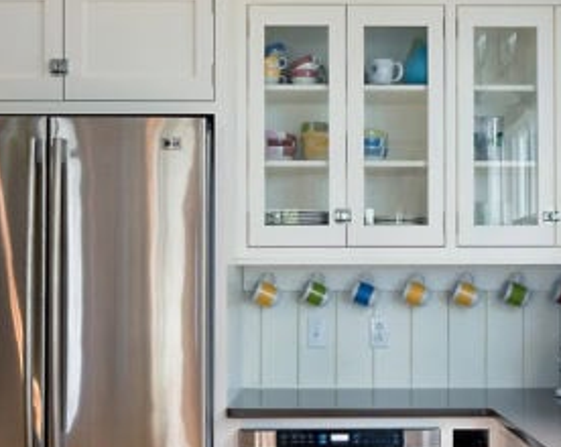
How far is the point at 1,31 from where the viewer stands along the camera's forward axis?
269cm

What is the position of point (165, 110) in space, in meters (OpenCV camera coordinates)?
(-0.34, -0.34, 2.61)

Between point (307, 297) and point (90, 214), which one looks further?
point (307, 297)

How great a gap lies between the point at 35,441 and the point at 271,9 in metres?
1.55

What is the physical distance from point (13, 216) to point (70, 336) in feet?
1.24

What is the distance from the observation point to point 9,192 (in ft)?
8.13

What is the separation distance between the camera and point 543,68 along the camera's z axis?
2.73 m

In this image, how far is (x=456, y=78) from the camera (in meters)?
2.75

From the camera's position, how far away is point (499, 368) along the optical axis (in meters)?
2.97

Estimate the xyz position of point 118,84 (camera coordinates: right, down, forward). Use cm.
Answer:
(-48, -42, 262)

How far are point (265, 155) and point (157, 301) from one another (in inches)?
26.4

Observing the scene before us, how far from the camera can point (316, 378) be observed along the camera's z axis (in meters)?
3.03

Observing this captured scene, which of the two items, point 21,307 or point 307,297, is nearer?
point 21,307

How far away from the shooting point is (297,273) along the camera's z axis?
3065 mm

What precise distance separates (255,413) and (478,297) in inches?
39.4

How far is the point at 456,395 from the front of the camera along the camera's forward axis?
276 centimetres

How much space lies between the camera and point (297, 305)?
3.06 meters

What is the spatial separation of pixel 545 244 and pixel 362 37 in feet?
3.03

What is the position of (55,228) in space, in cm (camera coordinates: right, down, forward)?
(-63, 2, 245)

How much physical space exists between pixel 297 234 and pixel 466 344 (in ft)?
2.58

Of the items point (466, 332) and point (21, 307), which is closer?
point (21, 307)
